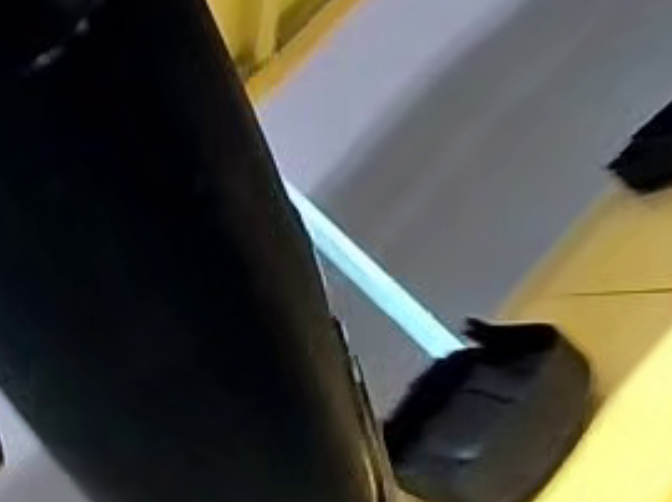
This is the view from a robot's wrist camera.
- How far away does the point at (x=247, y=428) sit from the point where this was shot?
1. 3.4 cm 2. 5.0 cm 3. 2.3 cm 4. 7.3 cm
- 4
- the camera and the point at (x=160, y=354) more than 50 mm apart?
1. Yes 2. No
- 1
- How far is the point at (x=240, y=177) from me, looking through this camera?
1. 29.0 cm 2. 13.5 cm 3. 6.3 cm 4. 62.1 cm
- 3
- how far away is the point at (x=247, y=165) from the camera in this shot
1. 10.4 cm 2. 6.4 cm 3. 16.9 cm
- 2
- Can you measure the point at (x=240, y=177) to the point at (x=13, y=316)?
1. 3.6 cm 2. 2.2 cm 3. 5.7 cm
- 2
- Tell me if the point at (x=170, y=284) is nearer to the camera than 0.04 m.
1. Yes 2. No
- 2
